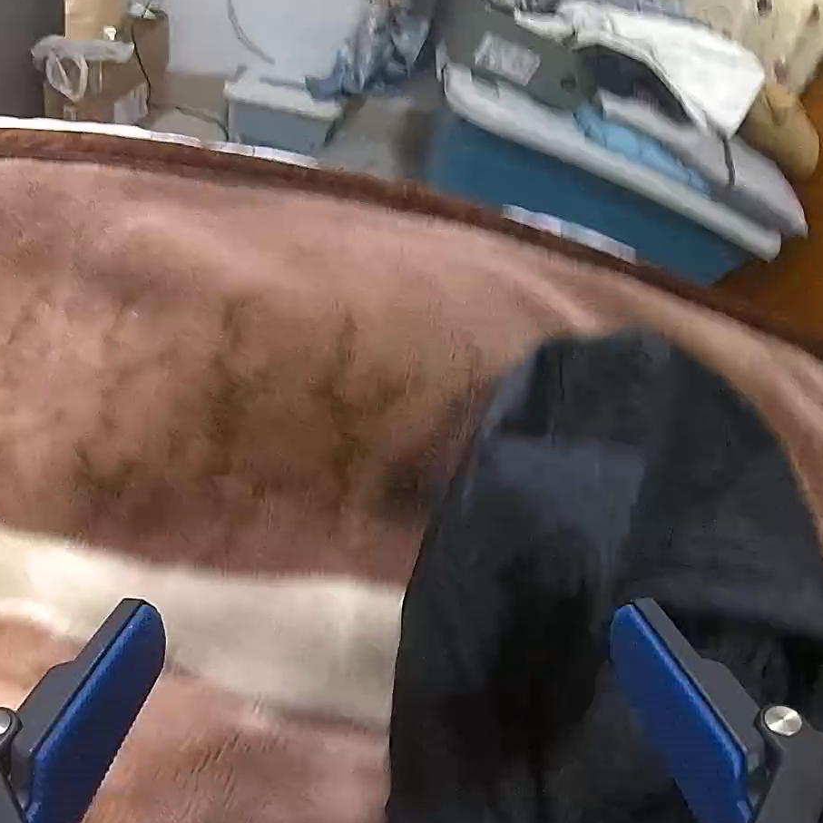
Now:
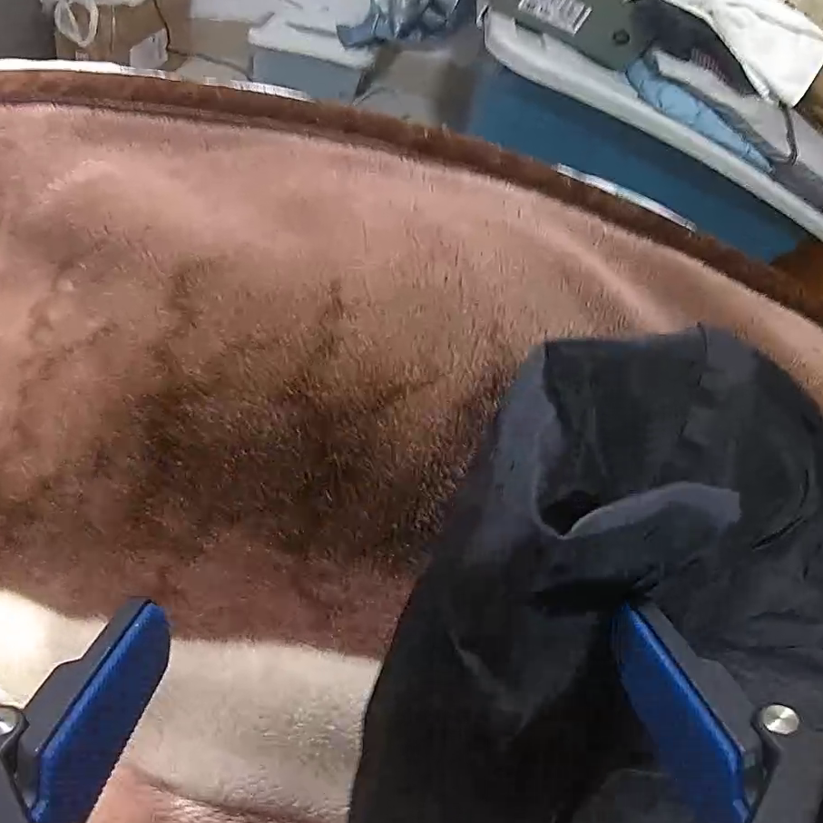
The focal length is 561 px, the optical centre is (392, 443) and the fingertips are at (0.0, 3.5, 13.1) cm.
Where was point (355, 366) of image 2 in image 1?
[367, 372]
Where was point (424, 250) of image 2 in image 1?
[410, 285]
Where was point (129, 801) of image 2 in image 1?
[205, 715]
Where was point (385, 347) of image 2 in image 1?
[388, 358]
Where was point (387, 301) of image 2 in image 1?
[387, 324]
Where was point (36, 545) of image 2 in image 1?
[123, 513]
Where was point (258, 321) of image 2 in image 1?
[291, 341]
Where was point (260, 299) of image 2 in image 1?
[291, 325]
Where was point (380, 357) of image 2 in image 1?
[385, 365]
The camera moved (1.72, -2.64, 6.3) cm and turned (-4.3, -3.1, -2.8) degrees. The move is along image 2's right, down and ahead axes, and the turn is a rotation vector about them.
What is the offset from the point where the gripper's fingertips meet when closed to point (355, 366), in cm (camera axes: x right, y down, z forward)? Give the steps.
Same point in image 1: (367, 372)
Lens distortion: small
Corrected for the turn = (367, 372) rotated by (4.3, 3.1, 2.8) degrees = (402, 328)
Shift in x = 402 − 355 = 47 px
Pixels from centre = 402 − 392 = 10 px
Depth = (focal length × move right − pixels from centre × move ahead) ÷ shift = (561 × 1.72 − 10 × 6.3) ÷ 47 = (964.92 − 63) ÷ 47 = 901.92 ÷ 47 = 19.2 cm
Right of the camera = (x − centre x) × depth ÷ focal length = (355 − 392) × 19.2 ÷ 561 = -1.3 cm
Down from the camera = (y − centre y) × depth ÷ focal length = (366 − 443) × 19.2 ÷ 561 = -2.6 cm
Offset = (right, down, depth) − fingertips = (-1.3, -2.6, 19.2) − (0.0, 3.5, 13.1) = (-1.3, -6.1, 6.1) cm
Is that point where the fingertips would close? no
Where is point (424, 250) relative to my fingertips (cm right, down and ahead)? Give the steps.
Same point in image 1: (410, 285)
Lens distortion: small
Corrected for the turn = (410, 285) rotated by (4.3, 3.1, 2.8) degrees = (450, 240)
Shift in x = 450 − 424 = 26 px
Pixels from centre = 450 − 392 = 58 px
Depth = (focal length × move right − pixels from centre × move ahead) ÷ shift = (561 × 1.72 − 58 × 6.3) ÷ 26 = (964.92 − 365.4) ÷ 26 = 599.52 ÷ 26 = 23.1 cm
Right of the camera ≈ 1.4 cm
Down from the camera ≈ -8.3 cm
Offset = (right, down, depth) − fingertips = (1.4, -8.3, 23.1) − (0.0, 3.5, 13.1) = (1.4, -11.8, 10.0) cm
Is that point where the fingertips would close? no
